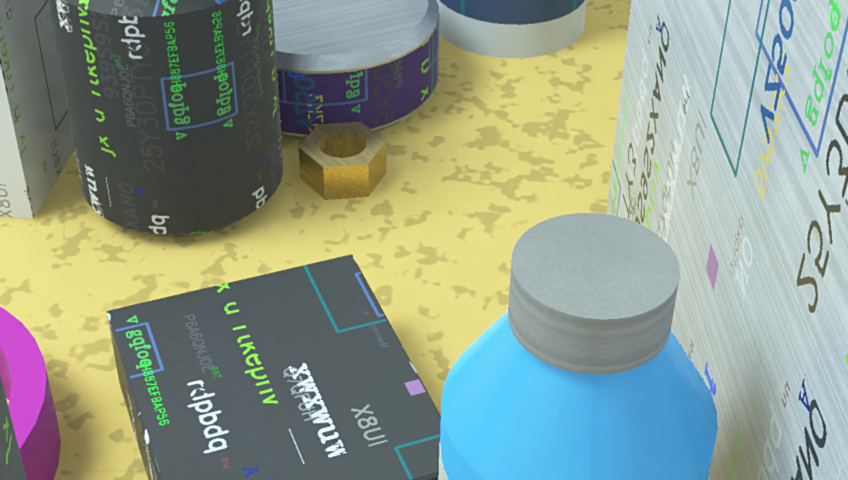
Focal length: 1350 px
Prompt: Of the two, the surface at (174, 377) and the nut seen at (342, 160), which is closest to the camera? Use a full sentence.
Response: Depth-wise, of the surface at (174, 377) and the nut seen at (342, 160), the nearer is the surface at (174, 377).

Prompt: Which object lies further away from the lens, the surface at (222, 444) or the surface at (453, 269)? Use a full sentence.
Response: In terms of distance to the camera, between the surface at (222, 444) and the surface at (453, 269) the larger belongs to the surface at (453, 269).

Prompt: Report the depth value at the can seen at (354, 61). Report lengths in cm. No need to be exact. Use a full sentence.
Response: The camera sees the can seen at (354, 61) at a depth of 46 cm.

